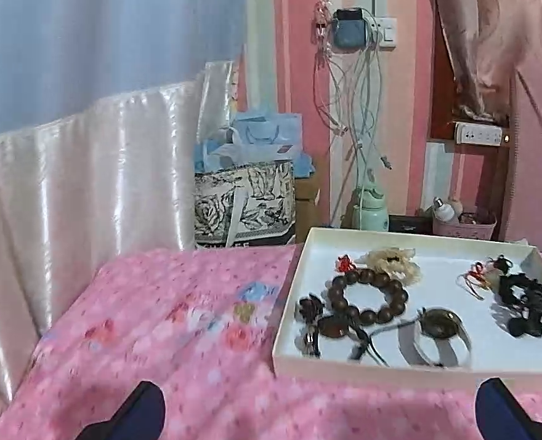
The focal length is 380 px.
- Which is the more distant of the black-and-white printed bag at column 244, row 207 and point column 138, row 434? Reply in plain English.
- The black-and-white printed bag at column 244, row 207 is more distant.
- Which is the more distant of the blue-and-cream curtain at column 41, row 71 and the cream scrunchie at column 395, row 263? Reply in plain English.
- The cream scrunchie is more distant.
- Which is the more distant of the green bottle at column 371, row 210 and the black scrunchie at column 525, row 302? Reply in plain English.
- The green bottle is more distant.
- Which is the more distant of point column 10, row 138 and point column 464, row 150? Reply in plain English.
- Point column 464, row 150 is more distant.
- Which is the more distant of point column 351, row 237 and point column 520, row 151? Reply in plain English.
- Point column 520, row 151 is more distant.
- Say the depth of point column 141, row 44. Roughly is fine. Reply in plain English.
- I'd estimate 51 cm.
